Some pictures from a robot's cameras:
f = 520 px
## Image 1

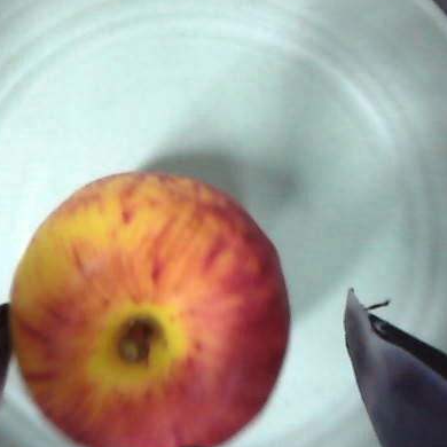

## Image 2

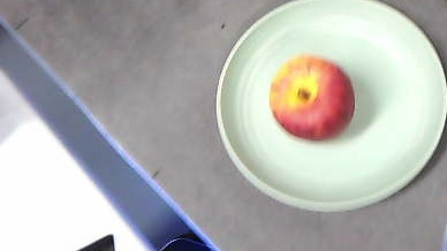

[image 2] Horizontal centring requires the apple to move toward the left.
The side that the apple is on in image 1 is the left.
